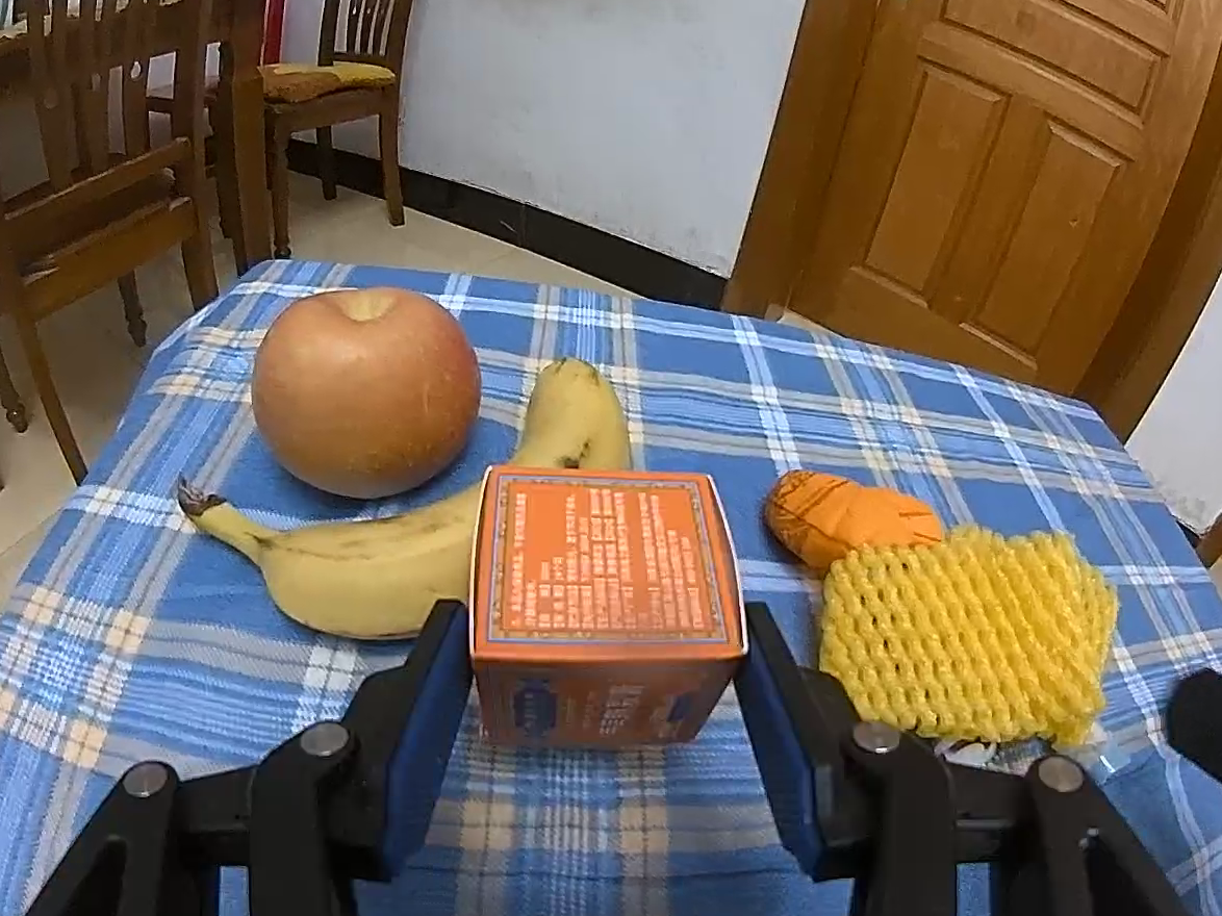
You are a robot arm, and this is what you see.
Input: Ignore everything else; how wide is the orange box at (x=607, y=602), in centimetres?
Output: 4.7cm
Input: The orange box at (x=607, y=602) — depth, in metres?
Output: 0.108m
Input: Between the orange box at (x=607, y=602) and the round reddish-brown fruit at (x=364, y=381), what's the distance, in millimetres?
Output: 99mm
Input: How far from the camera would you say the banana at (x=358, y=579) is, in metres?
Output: 0.145m
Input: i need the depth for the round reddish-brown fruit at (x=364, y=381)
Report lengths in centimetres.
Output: 16.5cm
